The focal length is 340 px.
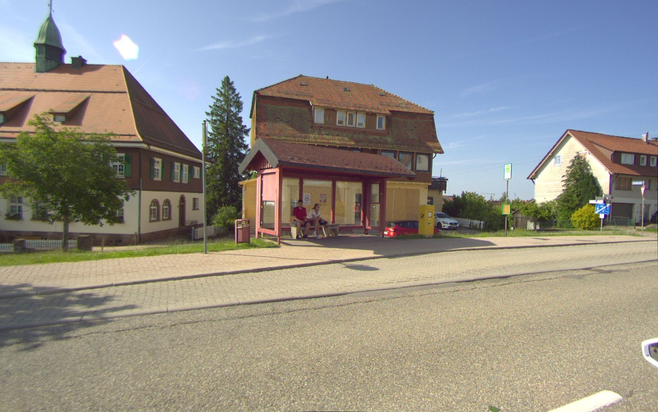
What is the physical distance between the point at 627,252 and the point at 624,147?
36857 millimetres

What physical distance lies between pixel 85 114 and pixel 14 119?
5.75 metres

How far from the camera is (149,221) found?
29.8 m

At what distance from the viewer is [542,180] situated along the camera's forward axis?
147 feet

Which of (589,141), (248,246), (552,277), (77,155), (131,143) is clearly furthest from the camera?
(589,141)

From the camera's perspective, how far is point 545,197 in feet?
146

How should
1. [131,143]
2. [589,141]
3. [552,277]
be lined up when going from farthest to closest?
1. [589,141]
2. [131,143]
3. [552,277]

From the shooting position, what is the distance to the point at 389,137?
28.2m

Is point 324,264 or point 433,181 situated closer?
point 324,264

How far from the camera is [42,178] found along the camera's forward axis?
748 inches

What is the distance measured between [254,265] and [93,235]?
27009mm

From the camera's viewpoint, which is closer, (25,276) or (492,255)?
(25,276)

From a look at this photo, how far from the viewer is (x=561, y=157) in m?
41.8

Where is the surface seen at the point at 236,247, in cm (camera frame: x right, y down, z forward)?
(-264, 103, 937)

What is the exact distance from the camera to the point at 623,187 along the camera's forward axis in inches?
1516

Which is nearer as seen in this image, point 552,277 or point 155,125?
point 552,277

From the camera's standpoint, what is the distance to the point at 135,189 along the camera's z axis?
27709 millimetres

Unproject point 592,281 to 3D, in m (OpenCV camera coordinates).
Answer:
(5.63, 1.51, 7.29)

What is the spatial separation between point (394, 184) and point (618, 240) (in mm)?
15673

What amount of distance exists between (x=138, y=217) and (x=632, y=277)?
3070 centimetres

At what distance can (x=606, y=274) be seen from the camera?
7994 mm

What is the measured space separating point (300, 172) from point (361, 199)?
317cm

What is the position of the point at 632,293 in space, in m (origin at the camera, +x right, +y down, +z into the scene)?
(5.55, 1.50, 6.21)
